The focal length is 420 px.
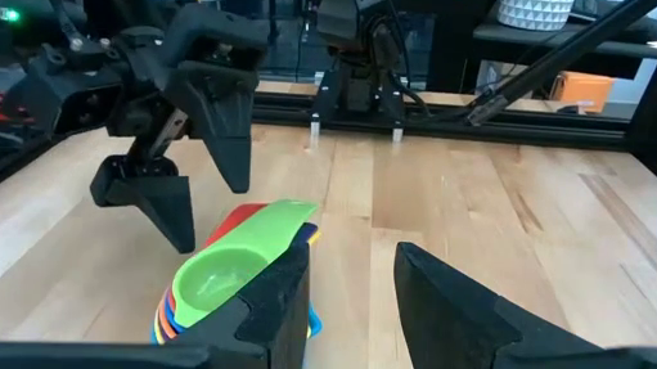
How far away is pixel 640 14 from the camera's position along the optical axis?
0.459 m

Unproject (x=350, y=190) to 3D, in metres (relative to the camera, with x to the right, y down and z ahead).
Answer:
(0.023, 0.007, 0.439)

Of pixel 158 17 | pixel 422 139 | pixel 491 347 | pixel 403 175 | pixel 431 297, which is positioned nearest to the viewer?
pixel 491 347

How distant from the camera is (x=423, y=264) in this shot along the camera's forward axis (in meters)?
0.091

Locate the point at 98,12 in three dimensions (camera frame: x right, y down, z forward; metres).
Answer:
(-0.154, -0.115, 0.270)

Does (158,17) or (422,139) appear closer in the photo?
(158,17)

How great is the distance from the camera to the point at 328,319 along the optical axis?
29.7 cm

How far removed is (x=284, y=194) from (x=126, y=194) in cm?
15.8

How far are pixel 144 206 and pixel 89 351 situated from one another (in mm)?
302

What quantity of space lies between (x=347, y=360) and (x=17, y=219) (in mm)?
327

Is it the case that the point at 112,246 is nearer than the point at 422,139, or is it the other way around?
the point at 112,246

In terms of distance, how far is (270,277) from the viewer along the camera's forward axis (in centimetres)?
8.2

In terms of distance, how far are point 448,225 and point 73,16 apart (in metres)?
0.340

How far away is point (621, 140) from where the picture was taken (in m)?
0.539

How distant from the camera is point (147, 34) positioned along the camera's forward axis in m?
0.272

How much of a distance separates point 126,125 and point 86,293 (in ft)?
0.438

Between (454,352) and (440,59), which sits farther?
(440,59)

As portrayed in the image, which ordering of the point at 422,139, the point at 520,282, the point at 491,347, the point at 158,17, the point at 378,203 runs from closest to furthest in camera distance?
the point at 491,347, the point at 158,17, the point at 520,282, the point at 378,203, the point at 422,139

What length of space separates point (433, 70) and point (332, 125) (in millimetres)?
456

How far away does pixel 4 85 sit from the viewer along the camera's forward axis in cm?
278.6

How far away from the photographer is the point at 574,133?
1.787 ft

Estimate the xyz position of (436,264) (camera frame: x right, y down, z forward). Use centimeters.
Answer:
(2.4, 1.7, 9.2)

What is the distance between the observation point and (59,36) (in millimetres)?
250
